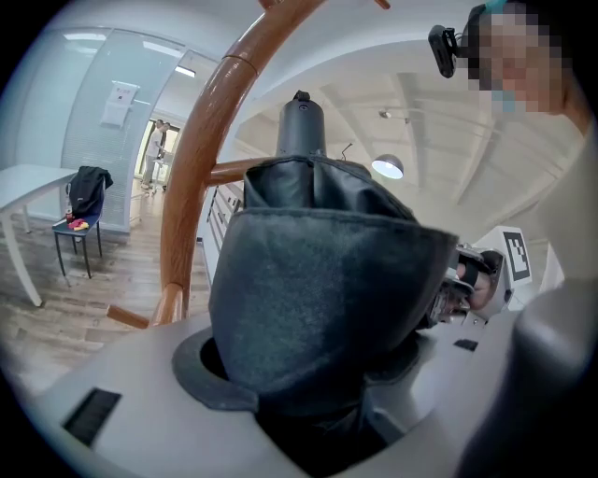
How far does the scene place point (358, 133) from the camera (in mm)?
3222

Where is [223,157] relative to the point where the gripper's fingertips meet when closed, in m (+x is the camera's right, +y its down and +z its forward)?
(-0.990, -1.119, 1.522)

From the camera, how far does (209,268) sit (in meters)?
1.49

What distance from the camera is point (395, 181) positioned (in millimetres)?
4444

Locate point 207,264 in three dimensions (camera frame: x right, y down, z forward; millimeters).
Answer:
(-1084, 341, 1543)

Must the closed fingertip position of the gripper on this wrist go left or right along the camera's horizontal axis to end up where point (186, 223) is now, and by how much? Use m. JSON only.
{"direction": "left", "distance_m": 0.098}

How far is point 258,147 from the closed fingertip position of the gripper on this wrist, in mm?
5290

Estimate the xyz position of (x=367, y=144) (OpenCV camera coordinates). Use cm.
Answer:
(207.1, -272.8, 349.3)

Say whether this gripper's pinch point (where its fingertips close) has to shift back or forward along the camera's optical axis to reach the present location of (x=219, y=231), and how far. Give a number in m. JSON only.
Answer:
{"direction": "forward", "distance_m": 1.632}

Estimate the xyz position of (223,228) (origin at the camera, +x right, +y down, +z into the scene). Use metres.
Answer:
(-0.908, -0.104, 1.641)

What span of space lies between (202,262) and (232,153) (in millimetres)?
3846

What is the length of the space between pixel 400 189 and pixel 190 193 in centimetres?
604.8

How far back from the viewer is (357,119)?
270.8cm

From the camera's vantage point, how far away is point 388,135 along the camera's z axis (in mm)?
2765

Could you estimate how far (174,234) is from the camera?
0.310 ft

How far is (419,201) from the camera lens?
4072 millimetres

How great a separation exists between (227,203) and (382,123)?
368.9 centimetres

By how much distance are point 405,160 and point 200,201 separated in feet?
16.62

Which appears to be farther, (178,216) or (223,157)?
(223,157)

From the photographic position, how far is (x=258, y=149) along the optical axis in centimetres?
428.8

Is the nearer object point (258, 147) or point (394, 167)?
point (394, 167)

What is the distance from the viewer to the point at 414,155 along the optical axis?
2.87 metres

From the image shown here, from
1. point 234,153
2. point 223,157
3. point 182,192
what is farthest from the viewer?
point 234,153

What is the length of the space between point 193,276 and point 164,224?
168.2 centimetres

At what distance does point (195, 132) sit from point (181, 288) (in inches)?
5.55

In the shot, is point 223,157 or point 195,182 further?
point 223,157

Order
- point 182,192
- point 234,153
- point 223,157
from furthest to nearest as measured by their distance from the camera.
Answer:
point 234,153 > point 223,157 > point 182,192
